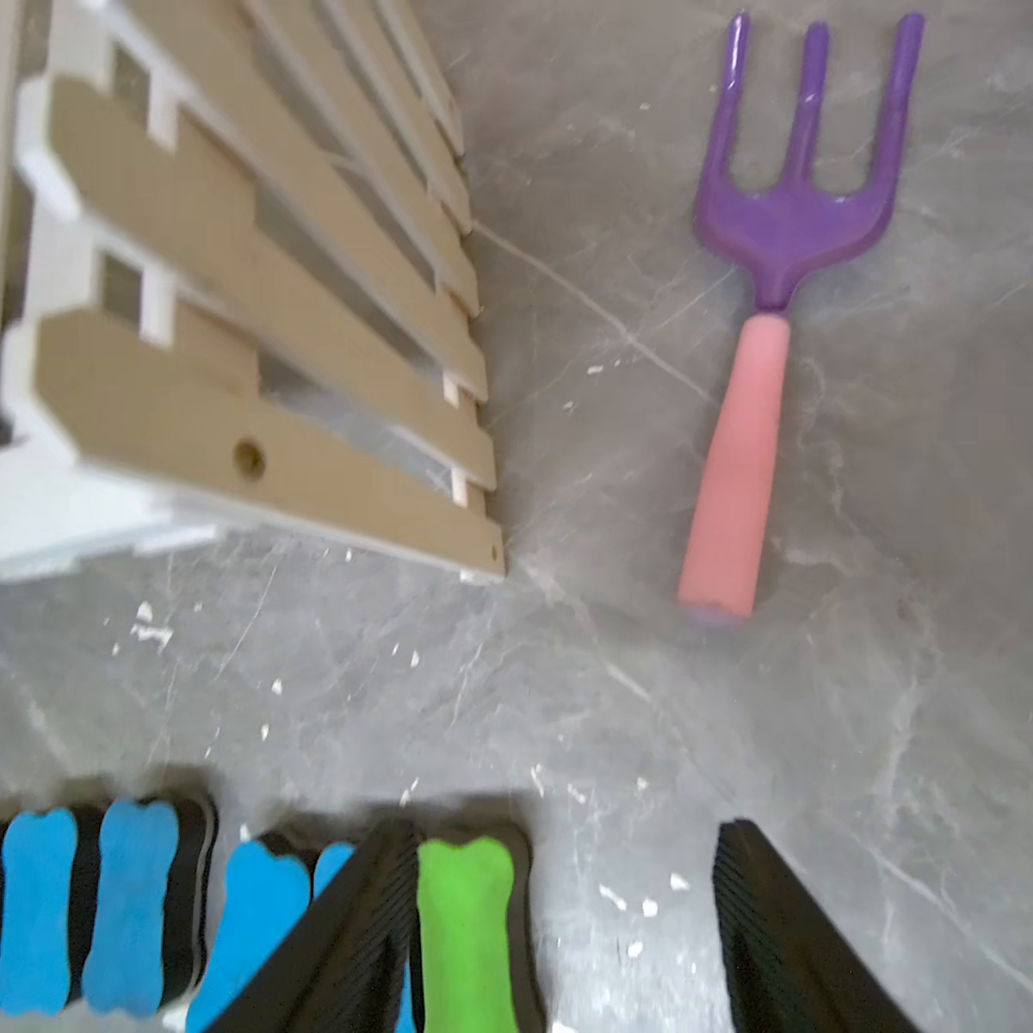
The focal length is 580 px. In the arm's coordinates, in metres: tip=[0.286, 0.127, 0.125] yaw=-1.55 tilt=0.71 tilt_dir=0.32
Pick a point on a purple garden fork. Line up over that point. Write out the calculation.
Purple garden fork: at (784, 234)
Going straight down, the gripper lands at: (641, 745)
Offset right in the picture ≈ 0.061 m
Offset up in the picture ≈ 0.174 m
Picture right, in the arm's axes = (cos(yaw), sin(yaw)) = (cos(-1.55), sin(-1.55)) = (0.021, -1.000)
Picture up, in the arm's axes = (-sin(yaw), cos(yaw)) = (1.000, 0.021)
Move = offset right · picture right + offset up · picture up = 0.061 · (0.021, -1.000) + 0.174 · (1.000, 0.021) = (0.175, -0.057) m
New position = tip + move = (0.286, 0.127) + (0.175, -0.057) = (0.461, 0.070) m
Length of the move = √(0.175² + (-0.057)²) = 0.184 m
Lined up before moving (within 0.02 m)? 0.184 ≥ 0.02, so no
